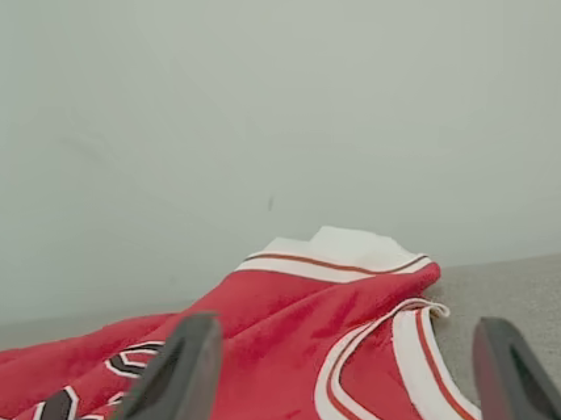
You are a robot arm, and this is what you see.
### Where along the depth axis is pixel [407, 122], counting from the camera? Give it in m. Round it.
0.56 metres or so.

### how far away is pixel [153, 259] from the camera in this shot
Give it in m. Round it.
Somewhere near 0.65 metres.

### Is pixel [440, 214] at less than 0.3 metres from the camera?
No

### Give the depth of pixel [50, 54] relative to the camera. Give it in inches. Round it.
23 inches.

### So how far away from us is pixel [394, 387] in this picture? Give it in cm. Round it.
About 29 centimetres from the camera.

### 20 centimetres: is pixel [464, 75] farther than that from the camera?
Yes

